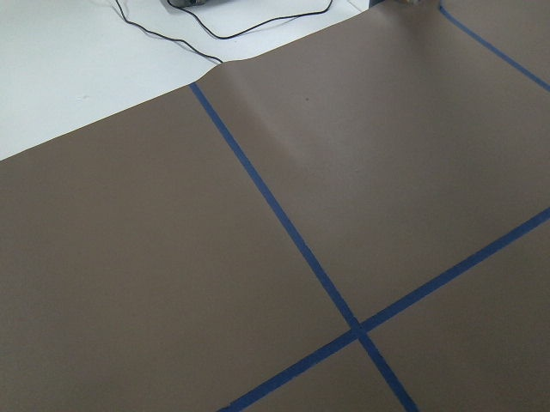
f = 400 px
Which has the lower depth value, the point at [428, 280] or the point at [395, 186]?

the point at [428, 280]

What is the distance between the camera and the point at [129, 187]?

47.2 cm

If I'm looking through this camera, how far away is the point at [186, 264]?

41.5 cm

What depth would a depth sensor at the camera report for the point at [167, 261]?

41.8 cm

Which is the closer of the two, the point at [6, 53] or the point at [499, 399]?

the point at [499, 399]

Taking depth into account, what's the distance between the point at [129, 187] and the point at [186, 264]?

12.9 cm

